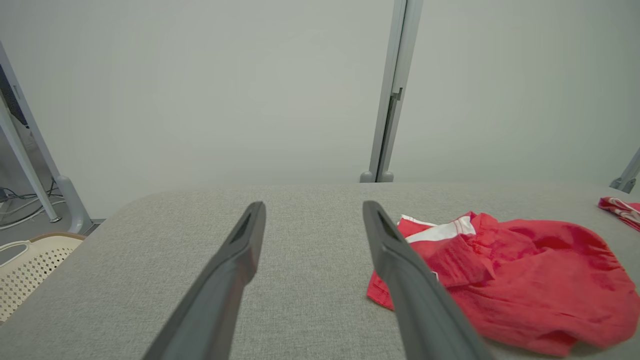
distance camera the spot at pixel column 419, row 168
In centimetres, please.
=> around 83.9 centimetres
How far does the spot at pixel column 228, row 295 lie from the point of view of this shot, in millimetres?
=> around 67 millimetres
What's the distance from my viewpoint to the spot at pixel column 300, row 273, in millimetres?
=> around 275 millimetres
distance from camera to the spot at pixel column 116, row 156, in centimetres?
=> around 71.3 centimetres
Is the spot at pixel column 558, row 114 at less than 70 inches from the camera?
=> yes
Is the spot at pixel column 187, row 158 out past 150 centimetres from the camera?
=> no
